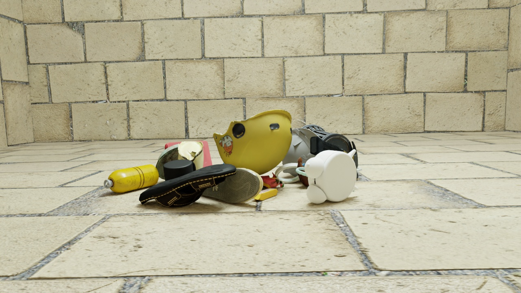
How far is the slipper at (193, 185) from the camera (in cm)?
92.7
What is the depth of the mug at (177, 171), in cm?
104.3
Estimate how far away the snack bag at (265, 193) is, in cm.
99.0
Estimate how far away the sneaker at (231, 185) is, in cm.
99.6
